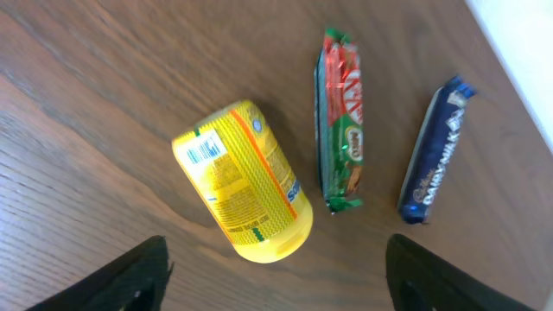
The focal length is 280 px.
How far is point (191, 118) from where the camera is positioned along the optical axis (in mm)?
192

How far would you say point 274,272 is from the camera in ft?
0.746

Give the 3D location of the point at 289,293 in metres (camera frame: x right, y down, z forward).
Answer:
(0.013, 0.117, 0.235)

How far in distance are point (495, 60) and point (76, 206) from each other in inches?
16.85

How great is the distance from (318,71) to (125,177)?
6.28 inches

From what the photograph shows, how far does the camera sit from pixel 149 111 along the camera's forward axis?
7.13 inches

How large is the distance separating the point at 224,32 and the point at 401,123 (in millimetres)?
182

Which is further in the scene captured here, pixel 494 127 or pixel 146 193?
pixel 494 127

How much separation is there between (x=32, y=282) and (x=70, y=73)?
12.4 cm

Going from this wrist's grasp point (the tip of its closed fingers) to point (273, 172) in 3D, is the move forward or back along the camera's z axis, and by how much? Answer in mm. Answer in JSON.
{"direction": "forward", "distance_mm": 65}

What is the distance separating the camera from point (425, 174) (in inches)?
10.32

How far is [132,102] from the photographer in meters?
0.177

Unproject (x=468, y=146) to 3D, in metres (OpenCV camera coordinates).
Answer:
(0.219, -0.009, 0.312)

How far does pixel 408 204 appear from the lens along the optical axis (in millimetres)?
265

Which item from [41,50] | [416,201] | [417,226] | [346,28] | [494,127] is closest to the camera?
[41,50]

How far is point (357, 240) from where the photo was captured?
0.259 m

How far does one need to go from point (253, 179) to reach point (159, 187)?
75mm

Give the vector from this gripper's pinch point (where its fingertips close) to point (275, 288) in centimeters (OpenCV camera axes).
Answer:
(0.1, 7.5, 13.4)

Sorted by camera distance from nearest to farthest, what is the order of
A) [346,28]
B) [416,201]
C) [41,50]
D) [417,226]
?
[41,50] < [346,28] < [416,201] < [417,226]

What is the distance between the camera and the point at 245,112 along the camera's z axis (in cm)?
15.3

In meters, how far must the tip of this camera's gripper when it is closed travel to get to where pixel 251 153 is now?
0.068

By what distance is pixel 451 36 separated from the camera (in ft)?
0.943

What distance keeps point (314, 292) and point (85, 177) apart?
0.657 feet

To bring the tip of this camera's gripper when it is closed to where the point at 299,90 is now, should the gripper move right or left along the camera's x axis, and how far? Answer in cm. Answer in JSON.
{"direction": "right", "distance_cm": 2.0}

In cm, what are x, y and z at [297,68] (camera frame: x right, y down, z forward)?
(1.9, -6.7, 22.1)

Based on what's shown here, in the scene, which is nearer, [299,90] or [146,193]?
[146,193]
